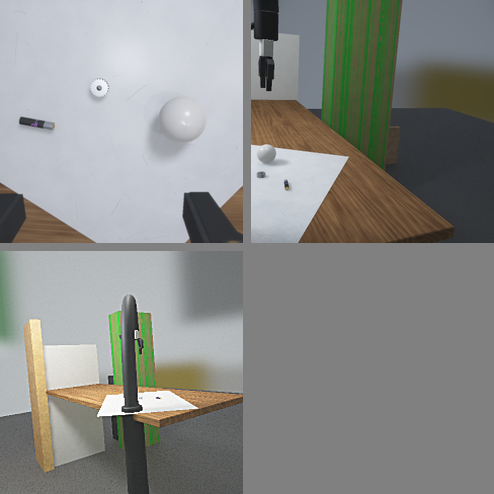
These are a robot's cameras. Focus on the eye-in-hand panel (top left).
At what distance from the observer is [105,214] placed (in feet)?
1.252

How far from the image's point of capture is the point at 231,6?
0.300 meters

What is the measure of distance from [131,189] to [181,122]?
0.459 feet

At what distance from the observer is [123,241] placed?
15.46 inches

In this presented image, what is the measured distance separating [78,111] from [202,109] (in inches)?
6.17

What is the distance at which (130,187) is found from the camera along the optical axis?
1.207 ft

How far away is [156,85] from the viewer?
1.078 ft

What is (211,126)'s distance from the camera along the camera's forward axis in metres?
0.338

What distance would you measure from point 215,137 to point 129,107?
123 millimetres

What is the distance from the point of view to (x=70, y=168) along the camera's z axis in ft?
1.199

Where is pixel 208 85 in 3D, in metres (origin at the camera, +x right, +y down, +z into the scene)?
(0.110, -0.045, 0.325)

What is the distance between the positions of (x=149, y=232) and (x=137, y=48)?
0.878ft

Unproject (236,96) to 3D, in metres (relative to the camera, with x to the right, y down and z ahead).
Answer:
(0.146, -0.032, 0.326)

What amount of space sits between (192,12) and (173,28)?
2.8 cm

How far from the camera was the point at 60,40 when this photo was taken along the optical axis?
0.322m

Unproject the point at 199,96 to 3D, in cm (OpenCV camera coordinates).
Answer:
(10.0, -3.2, 32.9)

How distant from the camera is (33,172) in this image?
37.0 centimetres
